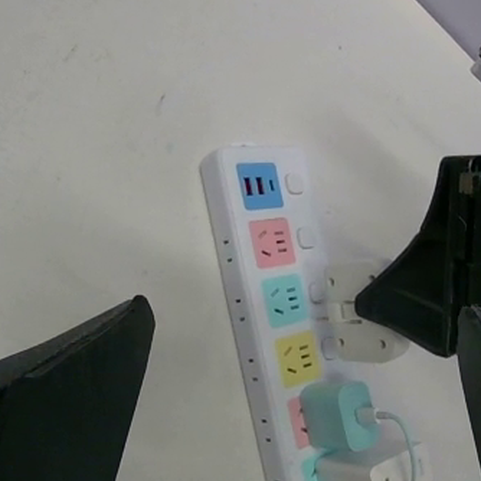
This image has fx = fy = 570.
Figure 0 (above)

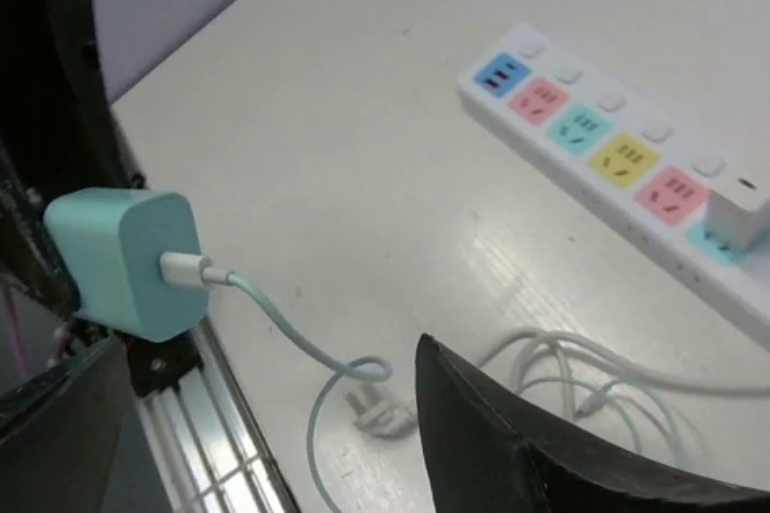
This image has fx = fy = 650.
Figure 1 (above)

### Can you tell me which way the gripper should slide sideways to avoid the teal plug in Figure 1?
Right.

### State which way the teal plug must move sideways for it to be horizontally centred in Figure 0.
Left.

